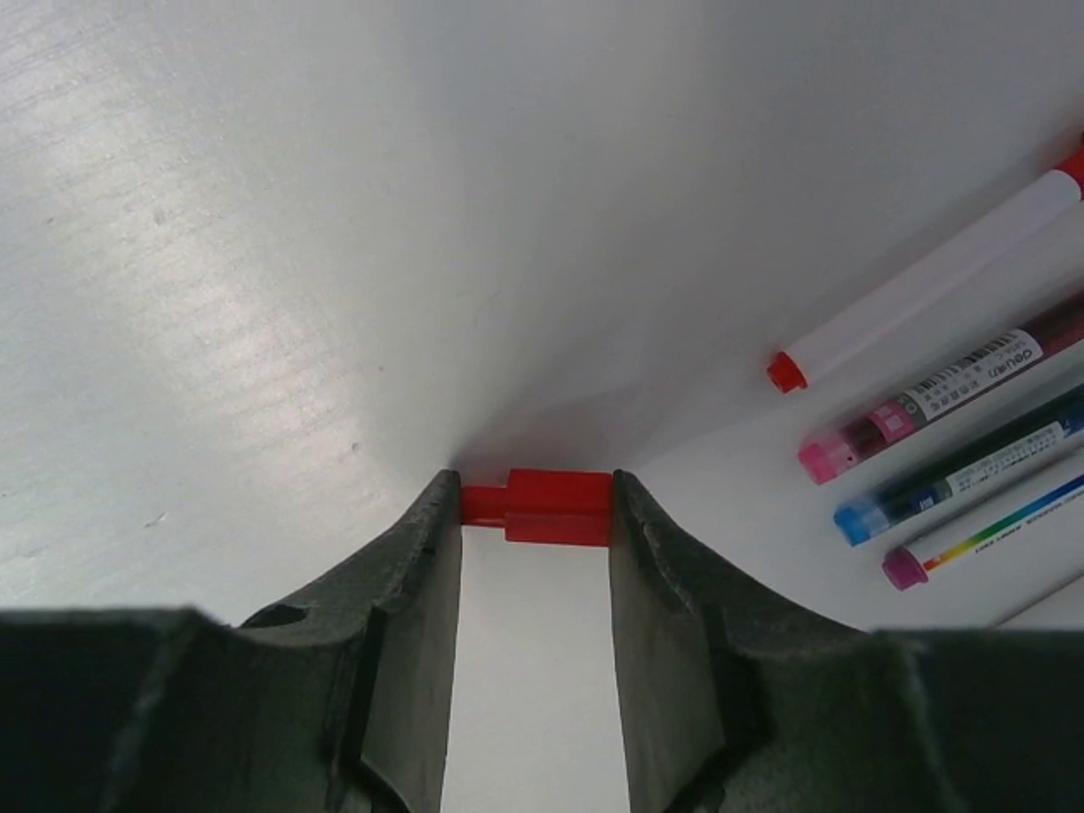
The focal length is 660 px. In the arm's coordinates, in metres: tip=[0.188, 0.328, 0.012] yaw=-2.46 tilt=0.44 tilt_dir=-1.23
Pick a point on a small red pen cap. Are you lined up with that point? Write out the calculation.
Small red pen cap: pixel (544, 507)
Going straight down, the gripper lands at: (539, 481)
Gap right in the image ≈ 0.000 m
Gap up in the image ≈ 0.003 m
Image right, in the arm's axes = (cos(yaw), sin(yaw)) = (cos(-2.46), sin(-2.46)) = (-0.777, -0.630)
Image up, in the arm's axes = (-sin(yaw), cos(yaw)) = (0.630, -0.777)
Move = gap right × image right + gap up × image up = 0.000 × (-0.777, -0.630) + 0.003 × (0.630, -0.777) = (0.002, -0.002) m
New position = tip + move = (0.188, 0.328) + (0.002, -0.002) = (0.190, 0.326) m
Distance to move = √(0.002² + (-0.002)²) = 0.003 m
Lined up (within 0.02 m)? 0.003 < 0.02, so yes
